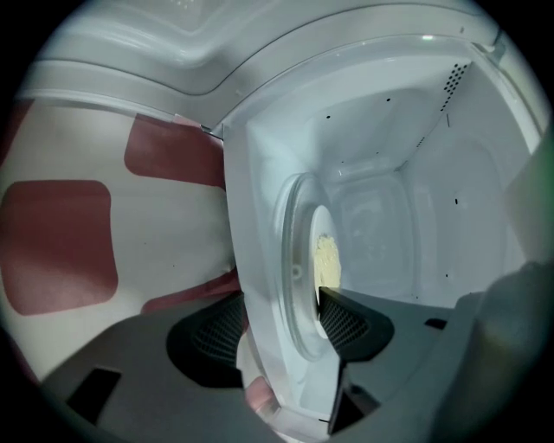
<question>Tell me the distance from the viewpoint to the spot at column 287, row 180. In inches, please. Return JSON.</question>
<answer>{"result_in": 4.7}</answer>
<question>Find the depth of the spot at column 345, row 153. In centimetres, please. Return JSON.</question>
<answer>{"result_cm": 18.6}</answer>
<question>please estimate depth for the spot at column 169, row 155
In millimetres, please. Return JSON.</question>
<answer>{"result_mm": 73}</answer>
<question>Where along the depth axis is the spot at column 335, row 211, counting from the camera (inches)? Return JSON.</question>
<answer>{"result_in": 11.6}</answer>
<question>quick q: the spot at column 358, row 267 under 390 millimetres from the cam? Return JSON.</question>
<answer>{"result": true}</answer>
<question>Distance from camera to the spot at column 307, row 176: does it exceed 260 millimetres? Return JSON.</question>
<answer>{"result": false}</answer>
